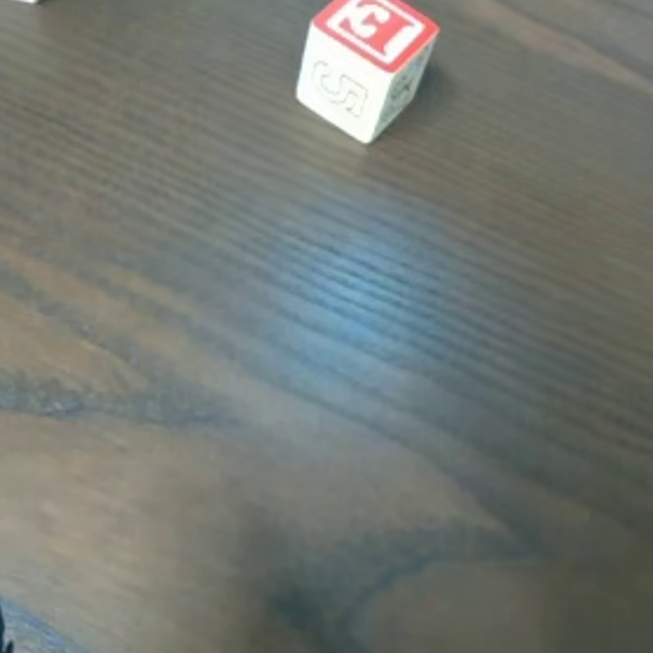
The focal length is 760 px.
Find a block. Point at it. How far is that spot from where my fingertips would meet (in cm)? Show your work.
Where the fingertips would meet: pixel (356, 631), depth ≈ 9.5 cm
Block: pixel (373, 38), depth ≈ 22.0 cm
Ahead = object depth − fingertip depth = 22.0 − 9.5 = 12.5 cm
Right of the fingertips ≈ 0.5 cm
Down from the fingertips ≈ -12.6 cm
Total distance = √(ahead² + right² + down²) = √(12.5² + 0.5² + (-12.6)²) = 17.8 cm
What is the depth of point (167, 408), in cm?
19.1
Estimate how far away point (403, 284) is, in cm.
22.2
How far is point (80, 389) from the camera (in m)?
0.19
